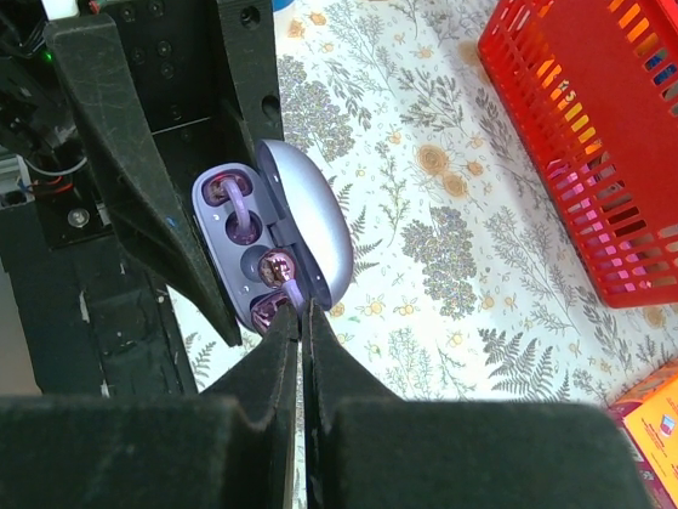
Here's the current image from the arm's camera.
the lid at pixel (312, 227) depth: 15.4 cm
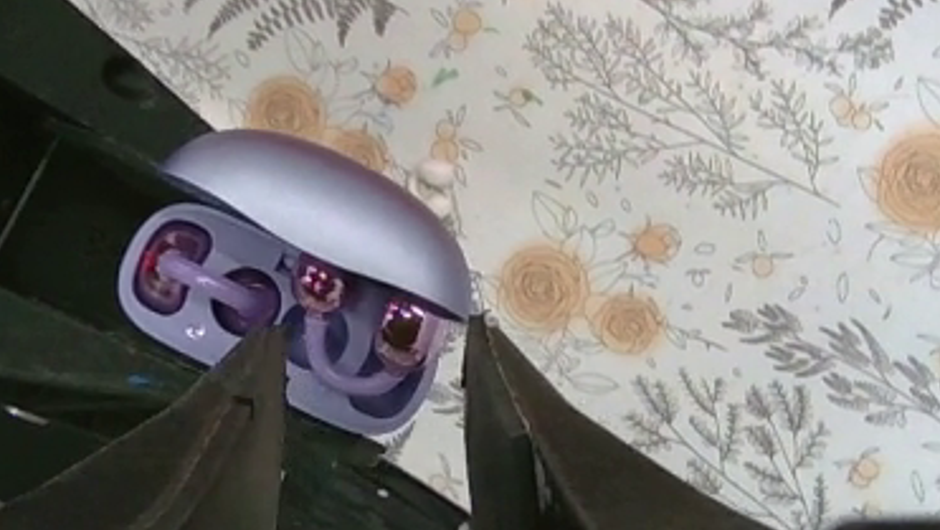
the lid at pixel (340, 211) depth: 17.1 cm
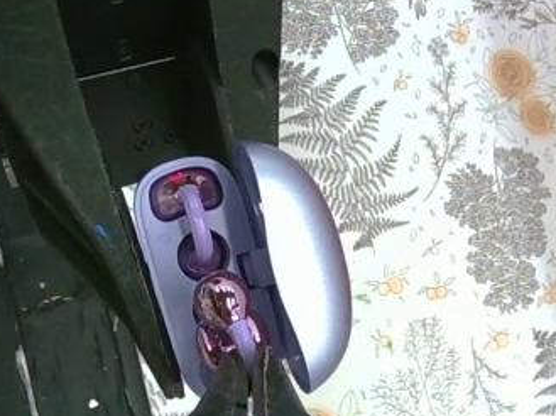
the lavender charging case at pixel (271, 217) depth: 14.7 cm
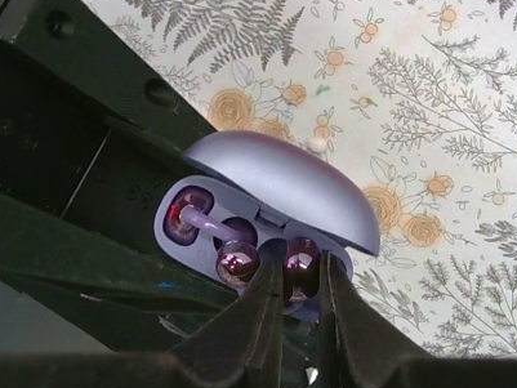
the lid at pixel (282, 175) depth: 13.4 cm
